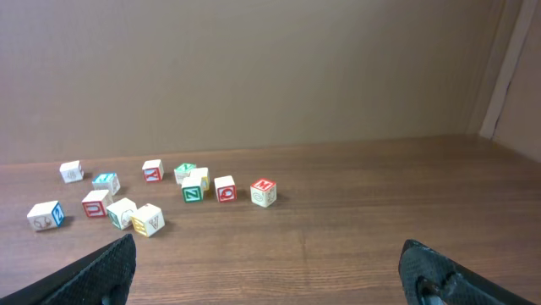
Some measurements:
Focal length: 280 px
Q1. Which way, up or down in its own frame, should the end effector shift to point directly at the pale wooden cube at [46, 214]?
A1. Down.

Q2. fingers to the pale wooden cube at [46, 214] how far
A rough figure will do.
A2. Approx. 44 centimeters.

